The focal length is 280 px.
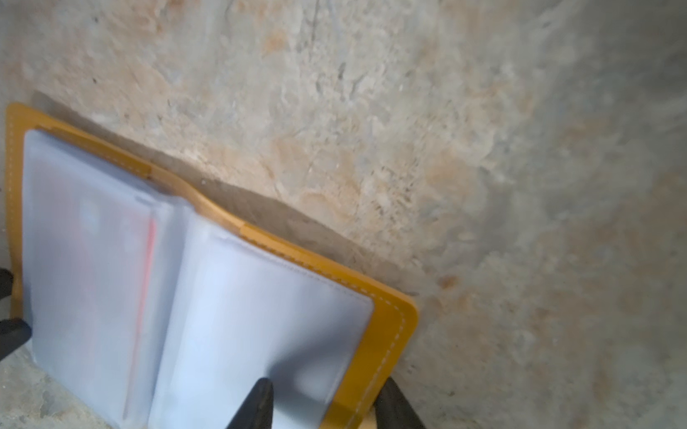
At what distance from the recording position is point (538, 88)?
7.7cm

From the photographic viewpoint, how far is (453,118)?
0.081 meters

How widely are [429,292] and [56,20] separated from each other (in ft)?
0.508

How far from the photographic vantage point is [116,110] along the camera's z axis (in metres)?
0.096

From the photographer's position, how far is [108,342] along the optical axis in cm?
9.6

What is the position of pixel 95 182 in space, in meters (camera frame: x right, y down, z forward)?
(-0.082, -0.010, 0.086)

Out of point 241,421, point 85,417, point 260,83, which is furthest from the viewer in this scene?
point 85,417

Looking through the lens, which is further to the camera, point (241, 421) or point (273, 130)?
point (273, 130)

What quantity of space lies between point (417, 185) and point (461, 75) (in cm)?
2.8

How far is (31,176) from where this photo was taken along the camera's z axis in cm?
9.2

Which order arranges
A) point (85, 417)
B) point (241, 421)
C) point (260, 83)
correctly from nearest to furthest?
point (241, 421) → point (260, 83) → point (85, 417)

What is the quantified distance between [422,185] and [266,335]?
65mm

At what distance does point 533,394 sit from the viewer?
0.287 ft

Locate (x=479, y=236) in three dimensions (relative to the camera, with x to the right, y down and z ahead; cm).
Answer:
(3.9, 0.6, 8.4)

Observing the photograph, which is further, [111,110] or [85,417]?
[85,417]

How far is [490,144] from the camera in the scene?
8.0 cm

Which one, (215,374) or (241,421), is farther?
(215,374)

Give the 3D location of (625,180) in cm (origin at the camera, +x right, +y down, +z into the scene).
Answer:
(7.0, -0.8, 7.7)

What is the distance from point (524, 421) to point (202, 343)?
0.354ft

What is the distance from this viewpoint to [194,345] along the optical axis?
0.303 ft

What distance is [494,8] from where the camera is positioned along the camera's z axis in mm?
76

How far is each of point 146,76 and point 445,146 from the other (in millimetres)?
99

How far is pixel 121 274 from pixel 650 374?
163mm
